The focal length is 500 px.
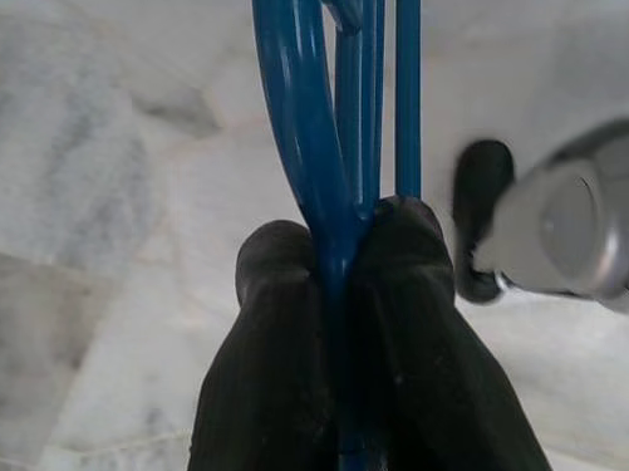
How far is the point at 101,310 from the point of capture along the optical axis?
696 millimetres

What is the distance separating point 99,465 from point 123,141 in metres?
0.478

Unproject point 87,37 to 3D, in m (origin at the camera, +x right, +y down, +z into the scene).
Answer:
(-0.293, -0.256, 0.636)

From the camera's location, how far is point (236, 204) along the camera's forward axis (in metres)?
0.649

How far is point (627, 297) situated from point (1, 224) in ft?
2.422

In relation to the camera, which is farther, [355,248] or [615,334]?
[615,334]

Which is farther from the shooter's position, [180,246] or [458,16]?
[180,246]

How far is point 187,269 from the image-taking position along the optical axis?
673mm

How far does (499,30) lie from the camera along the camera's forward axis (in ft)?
1.862

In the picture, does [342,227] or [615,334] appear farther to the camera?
[615,334]

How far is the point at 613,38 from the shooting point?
0.559 m

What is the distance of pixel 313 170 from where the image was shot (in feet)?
0.242

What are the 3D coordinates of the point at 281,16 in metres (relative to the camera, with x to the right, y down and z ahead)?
(-0.004, -0.029, 0.067)

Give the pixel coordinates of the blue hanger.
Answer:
(317, 113)

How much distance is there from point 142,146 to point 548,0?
510mm

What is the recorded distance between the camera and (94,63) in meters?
0.641

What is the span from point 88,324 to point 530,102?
0.640 m

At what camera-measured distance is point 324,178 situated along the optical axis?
75 millimetres
